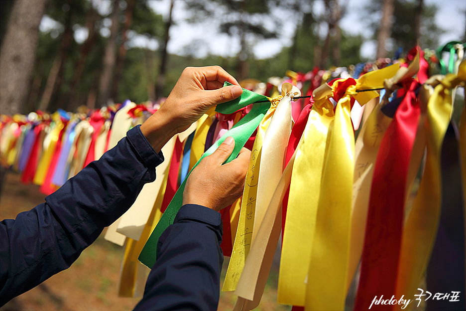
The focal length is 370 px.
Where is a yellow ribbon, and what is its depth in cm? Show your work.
Pixel: (302, 204)
Endpoints: (288, 304), (320, 99)
Apparent size = sqrt((320 - 288)**2 + (304 - 99)**2) = 207 px
Actual size ~ 34.9 cm
Depth = focal length * actual size / apparent size = 370 * 34.9 / 207 = 62.4 cm
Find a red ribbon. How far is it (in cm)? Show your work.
Pixel: (291, 149)
Endpoints: (282, 241), (307, 103)
Apparent size = sqrt((307 - 282)**2 + (241 - 103)**2) = 140 px
Actual size ~ 26.7 cm
Depth = focal length * actual size / apparent size = 370 * 26.7 / 140 = 70.6 cm
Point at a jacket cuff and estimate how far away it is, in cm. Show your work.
Pixel: (200, 216)
Endpoints: (178, 211), (221, 221)
Apparent size = sqrt((221 - 178)**2 + (221 - 211)**2) = 44 px
Actual size ~ 7.1 cm
Depth = focal length * actual size / apparent size = 370 * 7.1 / 44 = 59.7 cm
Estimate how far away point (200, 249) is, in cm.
55.6
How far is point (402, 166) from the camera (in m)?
0.58
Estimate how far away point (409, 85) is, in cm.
61.0
